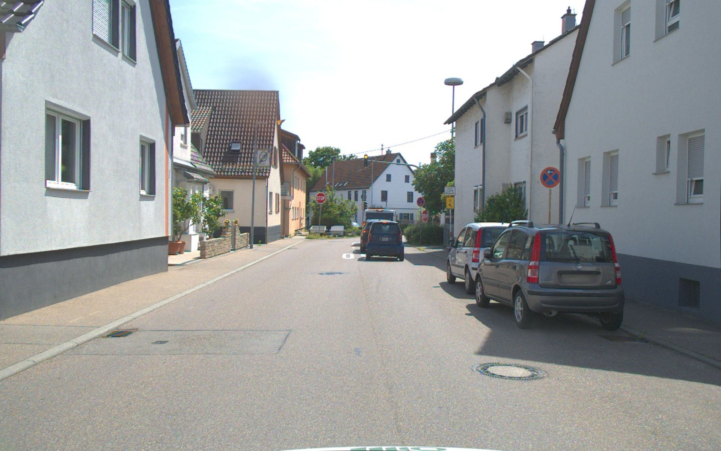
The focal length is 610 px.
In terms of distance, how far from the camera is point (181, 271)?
1711 cm

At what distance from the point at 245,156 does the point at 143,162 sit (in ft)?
74.3

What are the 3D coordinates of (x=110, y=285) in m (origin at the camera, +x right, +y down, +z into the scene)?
(-5.34, 1.27, 12.69)

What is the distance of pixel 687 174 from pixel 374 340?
658 centimetres

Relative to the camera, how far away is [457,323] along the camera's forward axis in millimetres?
9276

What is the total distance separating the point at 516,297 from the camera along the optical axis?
30.8ft

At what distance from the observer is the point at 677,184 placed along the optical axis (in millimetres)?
10632

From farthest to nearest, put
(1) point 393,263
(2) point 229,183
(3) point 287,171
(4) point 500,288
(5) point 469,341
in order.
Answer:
(3) point 287,171, (2) point 229,183, (1) point 393,263, (4) point 500,288, (5) point 469,341

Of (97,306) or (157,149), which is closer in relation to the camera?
(97,306)

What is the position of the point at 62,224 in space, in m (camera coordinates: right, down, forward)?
(-5.19, 0.05, 10.37)

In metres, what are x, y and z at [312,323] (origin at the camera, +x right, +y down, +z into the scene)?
(-0.81, 1.44, 9.03)

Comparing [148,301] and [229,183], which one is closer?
[148,301]

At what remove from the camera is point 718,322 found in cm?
926

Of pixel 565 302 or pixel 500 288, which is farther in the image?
pixel 500 288

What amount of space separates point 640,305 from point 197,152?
81.5 ft

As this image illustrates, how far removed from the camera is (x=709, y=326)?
905 centimetres

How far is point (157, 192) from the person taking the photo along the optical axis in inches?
609

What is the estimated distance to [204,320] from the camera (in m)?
9.28

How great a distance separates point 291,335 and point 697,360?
16.4 feet

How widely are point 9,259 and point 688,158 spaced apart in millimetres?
11096

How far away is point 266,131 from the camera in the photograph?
38897 millimetres

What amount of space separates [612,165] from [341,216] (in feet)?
147

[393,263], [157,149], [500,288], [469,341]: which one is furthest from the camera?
[393,263]
